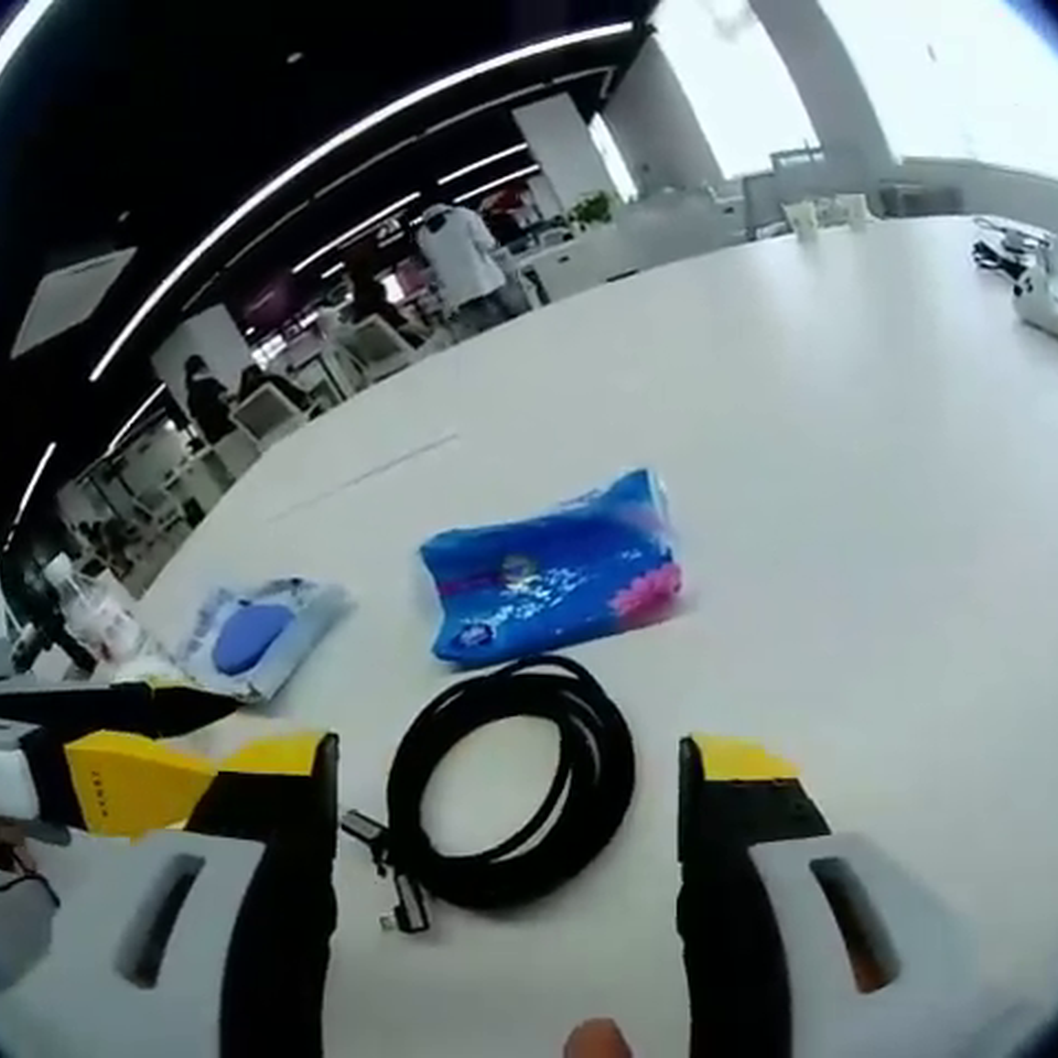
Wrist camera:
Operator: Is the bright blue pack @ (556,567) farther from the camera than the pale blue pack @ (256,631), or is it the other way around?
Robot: The pale blue pack.
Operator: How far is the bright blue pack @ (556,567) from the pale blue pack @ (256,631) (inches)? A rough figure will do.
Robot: About 10 in.
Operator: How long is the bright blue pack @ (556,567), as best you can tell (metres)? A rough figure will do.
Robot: About 0.13 m.
